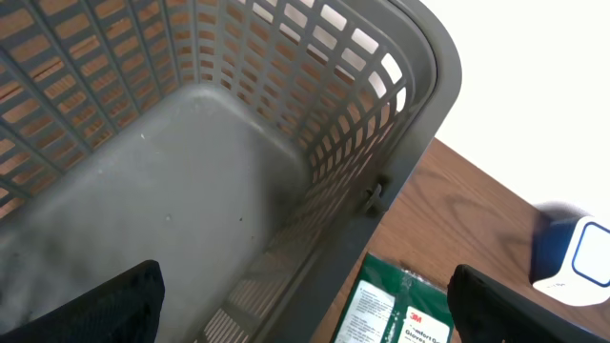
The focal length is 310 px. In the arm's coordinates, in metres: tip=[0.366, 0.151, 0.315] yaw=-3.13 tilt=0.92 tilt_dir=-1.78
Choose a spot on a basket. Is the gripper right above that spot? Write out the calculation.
Basket: at (419, 86)
Going straight down, the gripper lands at: (232, 303)
Gap right in the image ≈ 0.107 m
Gap up in the image ≈ 0.150 m
Image right, in the arm's axes = (cos(yaw), sin(yaw)) = (cos(-3.13), sin(-3.13)) = (-1.000, -0.012)
Image up, in the arm's axes = (-sin(yaw), cos(yaw)) = (0.012, -1.000)
Move = gap right · image right + gap up · image up = 0.107 · (-1.000, -0.012) + 0.150 · (0.012, -1.000) = (-0.105, -0.151) m
Goal = tip + move = (0.366, 0.151) + (-0.105, -0.151) = (0.261, 0.000) m
Distance to move = √((-0.105)² + (-0.151)²) = 0.184 m
Lined up (within 0.02 m)? 0.184 ≥ 0.02, so no
